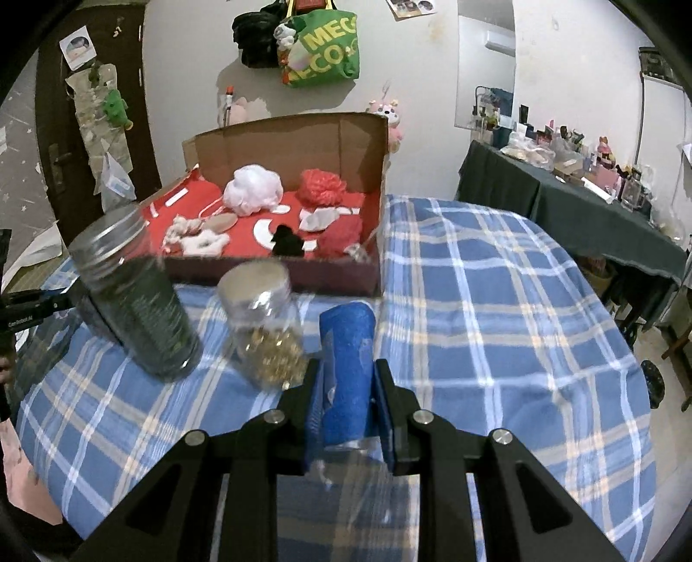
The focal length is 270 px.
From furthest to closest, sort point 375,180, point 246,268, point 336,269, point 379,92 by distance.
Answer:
point 379,92
point 375,180
point 336,269
point 246,268

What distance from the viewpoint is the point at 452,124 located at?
974mm

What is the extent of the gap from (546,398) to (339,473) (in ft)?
0.497

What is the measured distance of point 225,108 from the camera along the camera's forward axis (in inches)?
37.05

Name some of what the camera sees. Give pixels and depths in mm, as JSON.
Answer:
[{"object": "small jar", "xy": [264, 324], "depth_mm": 133}, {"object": "blue roll", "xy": [348, 368], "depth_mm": 112}, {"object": "cardboard box", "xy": [294, 143], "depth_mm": 374}]

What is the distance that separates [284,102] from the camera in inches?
38.99

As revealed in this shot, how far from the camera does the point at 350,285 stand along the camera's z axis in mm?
224

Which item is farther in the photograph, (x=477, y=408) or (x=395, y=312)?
(x=395, y=312)

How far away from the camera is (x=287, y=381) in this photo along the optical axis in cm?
16.4

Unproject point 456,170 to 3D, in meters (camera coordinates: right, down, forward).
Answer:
(0.546, -0.645, 1.127)

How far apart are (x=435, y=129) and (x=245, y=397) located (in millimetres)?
1302

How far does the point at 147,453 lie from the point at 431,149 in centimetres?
137.9

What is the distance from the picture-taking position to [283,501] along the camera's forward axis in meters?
0.113

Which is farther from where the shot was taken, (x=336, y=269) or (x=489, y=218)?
(x=489, y=218)

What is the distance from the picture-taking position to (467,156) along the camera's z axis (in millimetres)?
1054

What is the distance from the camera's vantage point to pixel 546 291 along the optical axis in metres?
0.234

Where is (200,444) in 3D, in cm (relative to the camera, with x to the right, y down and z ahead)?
(-4.3, 4.3, 6.1)

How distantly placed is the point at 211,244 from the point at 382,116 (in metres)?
0.296
